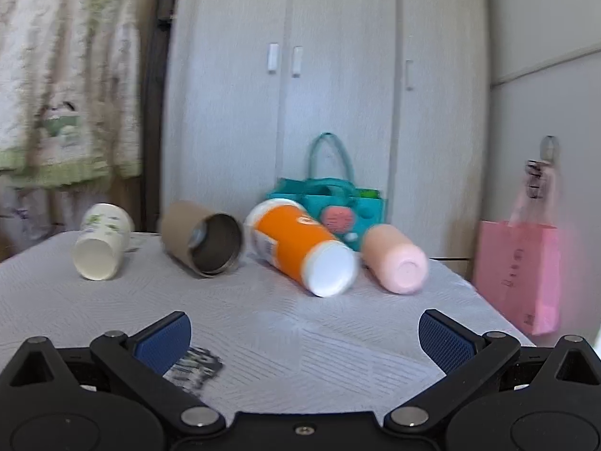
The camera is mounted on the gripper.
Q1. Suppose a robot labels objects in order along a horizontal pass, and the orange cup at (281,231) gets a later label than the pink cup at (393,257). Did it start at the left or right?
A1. right

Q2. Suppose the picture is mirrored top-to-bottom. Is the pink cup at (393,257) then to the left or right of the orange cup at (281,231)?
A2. right

